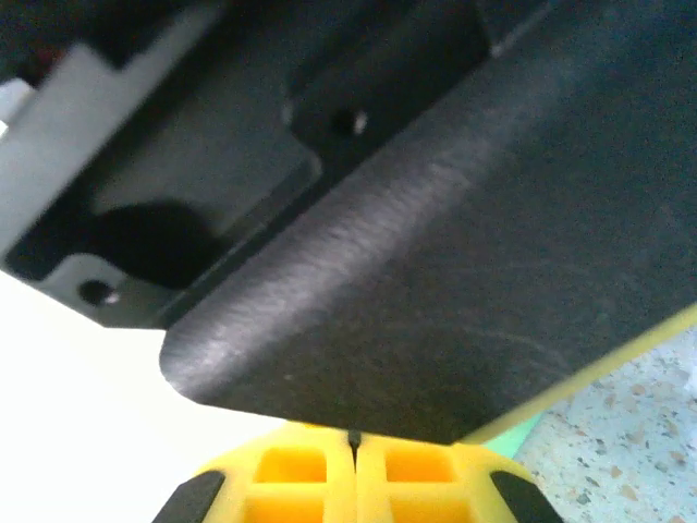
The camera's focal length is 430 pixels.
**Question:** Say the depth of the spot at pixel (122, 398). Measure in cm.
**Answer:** Along the camera's viewing axis, the spot at pixel (122, 398) is 16.1cm out.

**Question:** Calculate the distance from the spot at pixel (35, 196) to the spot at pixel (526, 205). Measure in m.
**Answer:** The direct distance between the spot at pixel (35, 196) and the spot at pixel (526, 205) works out to 0.039m.

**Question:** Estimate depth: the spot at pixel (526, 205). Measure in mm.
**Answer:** In camera coordinates, the spot at pixel (526, 205) has a depth of 34mm.

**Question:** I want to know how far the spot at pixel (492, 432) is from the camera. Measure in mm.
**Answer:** The camera is separated from the spot at pixel (492, 432) by 50mm.

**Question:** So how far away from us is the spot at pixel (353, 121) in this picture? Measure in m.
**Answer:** Along the camera's viewing axis, the spot at pixel (353, 121) is 0.033m out.

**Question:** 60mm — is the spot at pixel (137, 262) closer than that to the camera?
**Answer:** Yes

